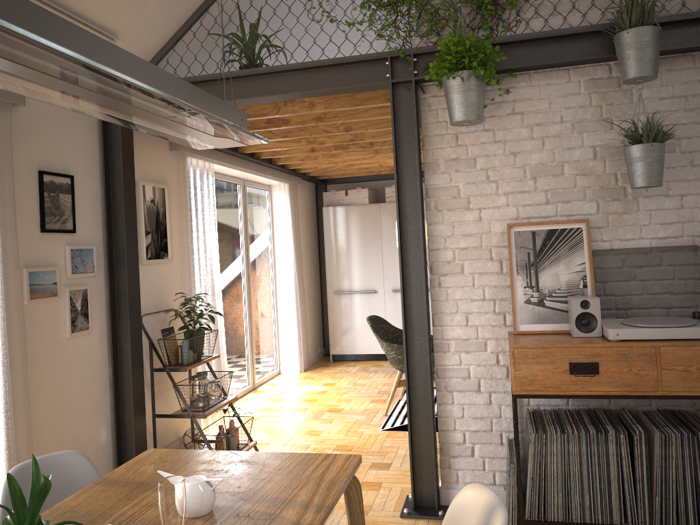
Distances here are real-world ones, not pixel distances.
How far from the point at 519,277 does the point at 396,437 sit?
2009 millimetres

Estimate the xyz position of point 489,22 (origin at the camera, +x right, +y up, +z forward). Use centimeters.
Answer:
(75, 115, 323)

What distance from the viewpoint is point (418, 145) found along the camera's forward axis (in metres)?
3.29

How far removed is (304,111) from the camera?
4.07 metres

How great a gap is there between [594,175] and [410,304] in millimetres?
1187

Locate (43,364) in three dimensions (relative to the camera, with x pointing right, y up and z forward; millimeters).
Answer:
(-1630, -677, 3220)

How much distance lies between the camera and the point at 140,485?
6.11 ft

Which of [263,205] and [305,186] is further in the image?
[305,186]

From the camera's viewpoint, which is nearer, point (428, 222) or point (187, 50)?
point (428, 222)

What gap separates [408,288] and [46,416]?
6.74 ft

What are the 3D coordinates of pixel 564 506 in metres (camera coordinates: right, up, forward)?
(0.98, -1.24, 2.77)

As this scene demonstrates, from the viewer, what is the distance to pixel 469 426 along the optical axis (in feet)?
10.9

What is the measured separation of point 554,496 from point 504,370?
0.68 metres

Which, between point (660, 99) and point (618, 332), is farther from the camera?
point (660, 99)

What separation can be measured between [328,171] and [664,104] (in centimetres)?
477

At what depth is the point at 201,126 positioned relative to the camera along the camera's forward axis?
1759mm

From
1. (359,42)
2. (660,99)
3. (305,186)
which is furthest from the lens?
(305,186)

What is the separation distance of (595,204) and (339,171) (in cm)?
455

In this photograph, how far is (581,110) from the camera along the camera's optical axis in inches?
125

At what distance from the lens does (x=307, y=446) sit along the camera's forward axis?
4486 millimetres

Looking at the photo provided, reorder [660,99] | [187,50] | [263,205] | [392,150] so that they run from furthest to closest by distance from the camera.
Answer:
[263,205] > [392,150] > [187,50] > [660,99]

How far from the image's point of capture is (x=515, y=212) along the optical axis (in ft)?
10.7

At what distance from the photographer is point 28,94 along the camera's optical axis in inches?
52.9
